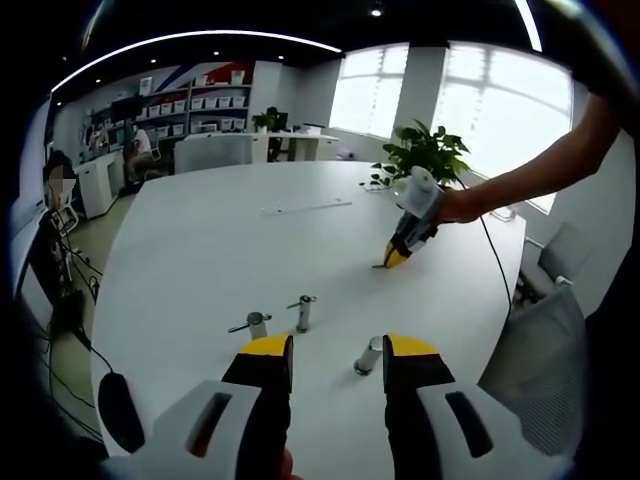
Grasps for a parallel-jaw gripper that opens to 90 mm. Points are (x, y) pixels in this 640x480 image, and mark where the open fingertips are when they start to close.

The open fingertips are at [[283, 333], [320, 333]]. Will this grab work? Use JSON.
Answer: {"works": false, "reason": "misses"}

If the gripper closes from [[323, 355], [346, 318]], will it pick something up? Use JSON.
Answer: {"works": false, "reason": "misses"}

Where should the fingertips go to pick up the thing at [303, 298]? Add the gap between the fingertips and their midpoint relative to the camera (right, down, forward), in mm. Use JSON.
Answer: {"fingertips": [[276, 319], [319, 310]], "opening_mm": 58, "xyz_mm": [-46, 89, 254]}

